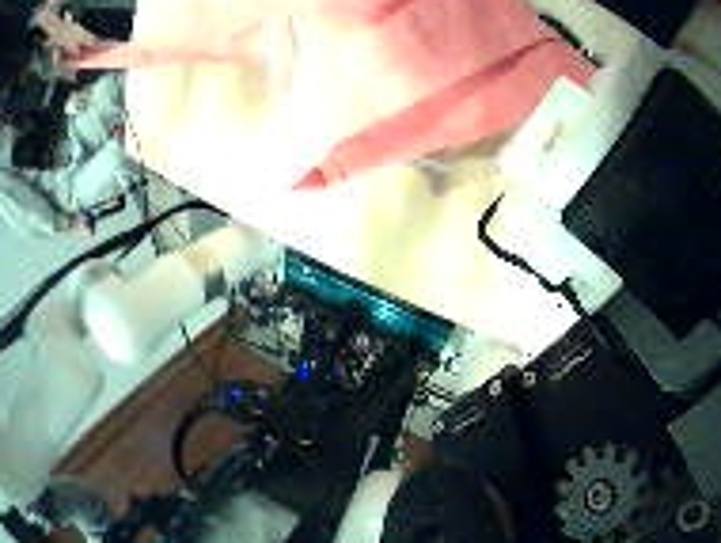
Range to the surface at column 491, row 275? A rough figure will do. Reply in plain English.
It's roughly 32 cm from the lens.
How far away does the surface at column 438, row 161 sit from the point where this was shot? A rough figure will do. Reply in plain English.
About 29 cm from the camera.
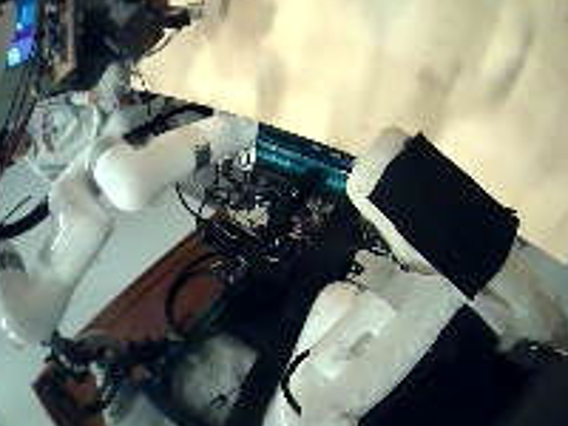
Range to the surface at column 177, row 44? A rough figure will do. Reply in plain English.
It's roughly 38 cm from the lens.
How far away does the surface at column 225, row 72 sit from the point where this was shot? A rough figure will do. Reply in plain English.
About 37 cm from the camera.
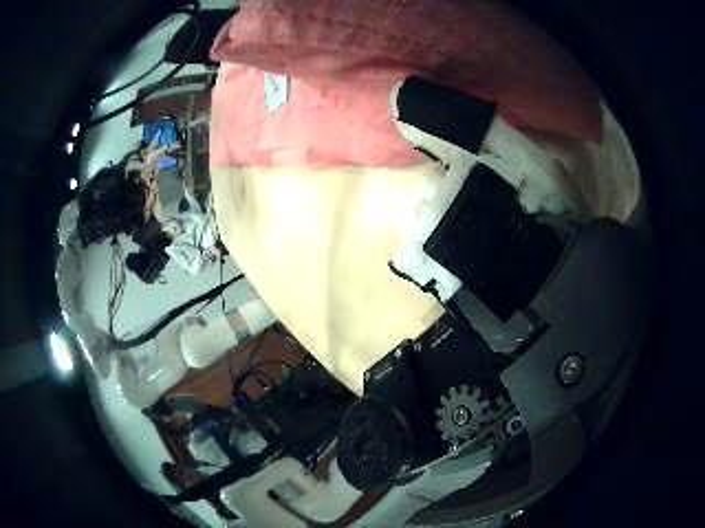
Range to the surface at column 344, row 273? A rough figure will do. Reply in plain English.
It's roughly 17 cm from the lens.
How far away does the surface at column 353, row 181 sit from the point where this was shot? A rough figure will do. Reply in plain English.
About 12 cm from the camera.
